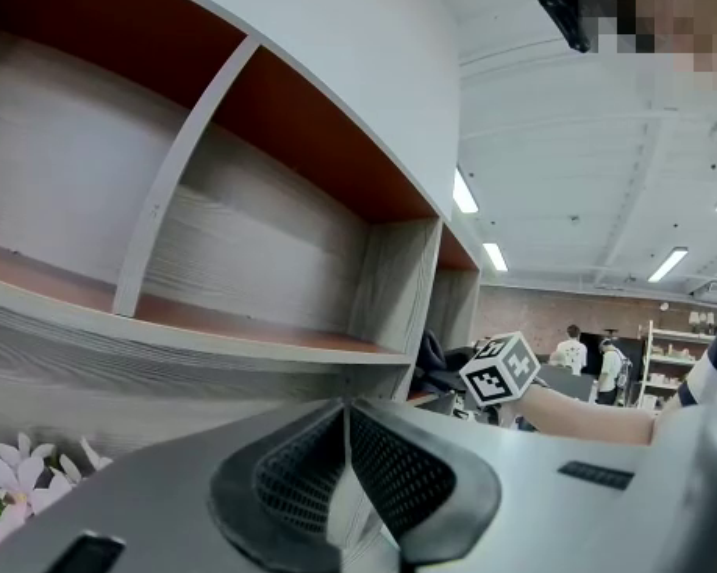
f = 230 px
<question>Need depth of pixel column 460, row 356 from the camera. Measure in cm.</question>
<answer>41.4 cm</answer>
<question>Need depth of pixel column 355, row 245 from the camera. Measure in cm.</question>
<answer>40.0 cm</answer>
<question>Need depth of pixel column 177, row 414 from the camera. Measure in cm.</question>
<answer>20.6 cm</answer>
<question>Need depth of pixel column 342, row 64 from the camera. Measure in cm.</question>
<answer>32.7 cm</answer>
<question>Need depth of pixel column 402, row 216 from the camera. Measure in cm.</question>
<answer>36.4 cm</answer>
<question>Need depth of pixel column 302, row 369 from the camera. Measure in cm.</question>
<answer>32.5 cm</answer>
